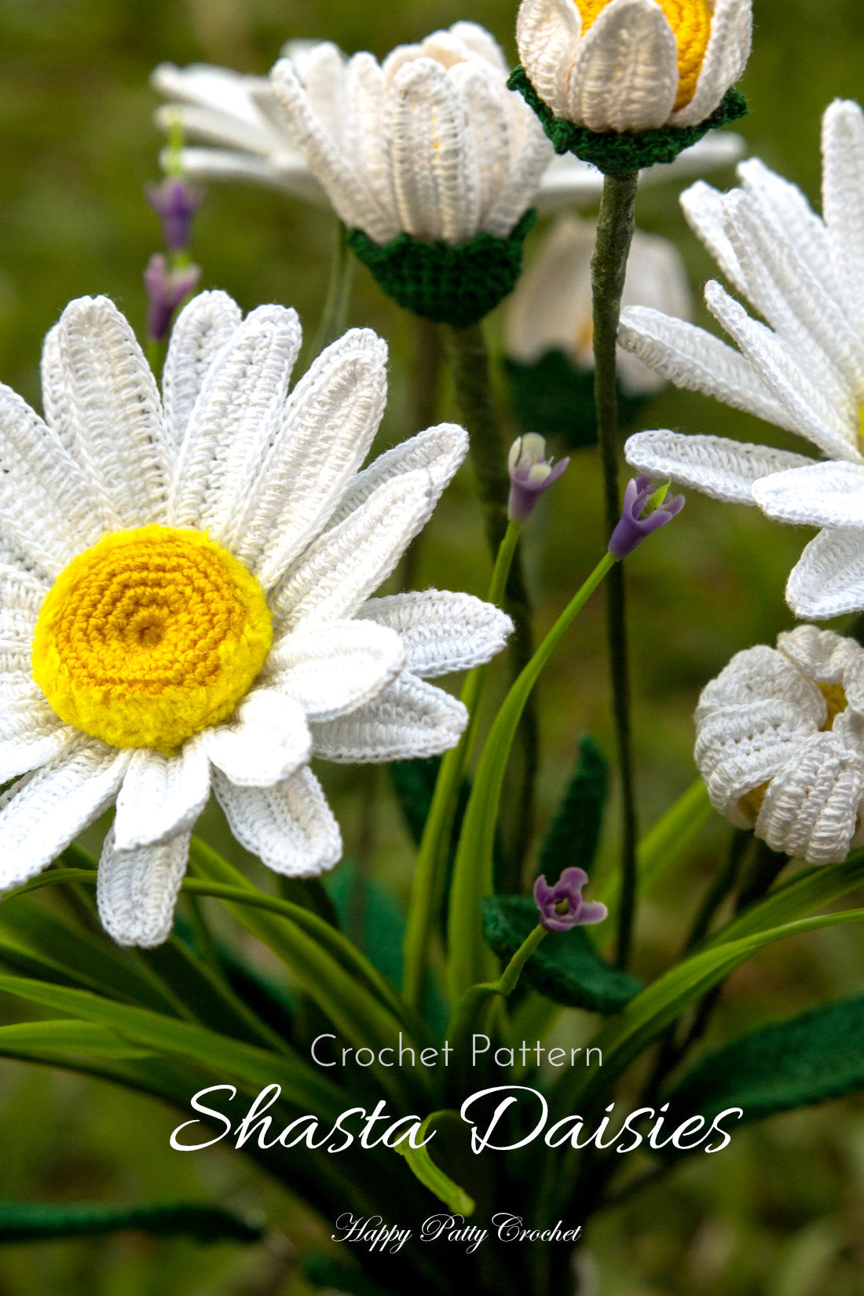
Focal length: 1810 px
Could you tell me the width of the partially opened daisy bud located at column 421, row 165? No need to be exact. Tell me briefly. -> 3 cm wide.
3 cm of clearance, enough for the white crochet petal located at column 313, row 454? -> Yep.
How far off is the white crochet petal located at column 313, row 454 from whoever took this picture? No need to be exact. Tell me briefly. -> Estimated at 25 cm.
Actual length of the partially opened daisy bud located at column 421, row 165, please. No need to be exact. Tell me briefly. -> Best guess, 5 cm.
Let me know the length of the white crochet petal located at column 313, row 454. No need to be exact. Tell me briefly. -> Around 4 cm, longest side.
